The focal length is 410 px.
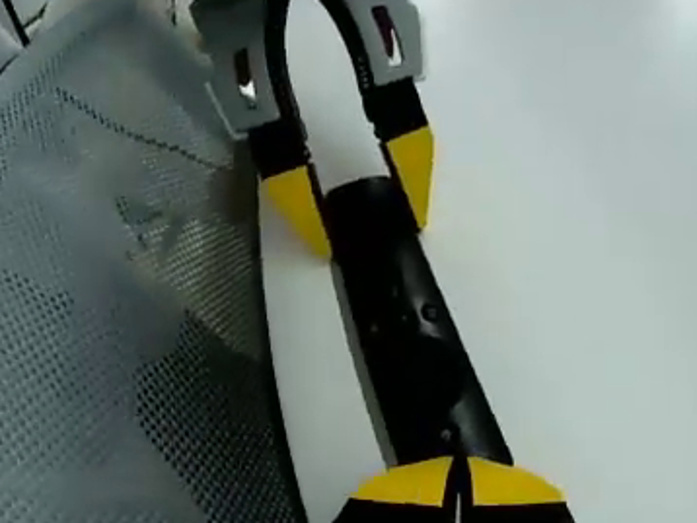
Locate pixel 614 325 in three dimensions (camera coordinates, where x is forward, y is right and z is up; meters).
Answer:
(0.142, 0.108, -0.028)

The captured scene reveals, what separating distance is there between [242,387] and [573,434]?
0.14 metres

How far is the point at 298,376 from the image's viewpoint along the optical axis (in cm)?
16.8

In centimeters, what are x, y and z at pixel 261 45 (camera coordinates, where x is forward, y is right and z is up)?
(15.6, -4.2, 9.0)

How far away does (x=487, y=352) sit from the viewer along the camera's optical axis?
152 mm

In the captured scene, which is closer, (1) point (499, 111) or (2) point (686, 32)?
(1) point (499, 111)

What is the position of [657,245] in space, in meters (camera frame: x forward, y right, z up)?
(0.156, 0.145, 0.007)

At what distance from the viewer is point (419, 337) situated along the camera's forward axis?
0.499 ft

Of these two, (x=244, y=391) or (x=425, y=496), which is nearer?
(x=425, y=496)

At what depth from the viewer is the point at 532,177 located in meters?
0.20

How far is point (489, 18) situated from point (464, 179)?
23.1 centimetres

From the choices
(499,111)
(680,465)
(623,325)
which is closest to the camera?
(680,465)

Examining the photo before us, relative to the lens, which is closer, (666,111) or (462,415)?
(462,415)

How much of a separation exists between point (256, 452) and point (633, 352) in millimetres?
160

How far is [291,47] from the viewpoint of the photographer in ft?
1.19

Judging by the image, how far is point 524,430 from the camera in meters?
0.13

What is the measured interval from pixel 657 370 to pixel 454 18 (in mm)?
352

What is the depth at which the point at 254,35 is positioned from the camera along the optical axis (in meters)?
0.15

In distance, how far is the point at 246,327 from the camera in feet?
0.64

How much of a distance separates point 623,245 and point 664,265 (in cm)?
2.3

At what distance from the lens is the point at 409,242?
0.18 m

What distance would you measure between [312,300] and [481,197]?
98mm

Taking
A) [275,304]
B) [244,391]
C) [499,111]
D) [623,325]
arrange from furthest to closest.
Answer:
[499,111], [275,304], [244,391], [623,325]
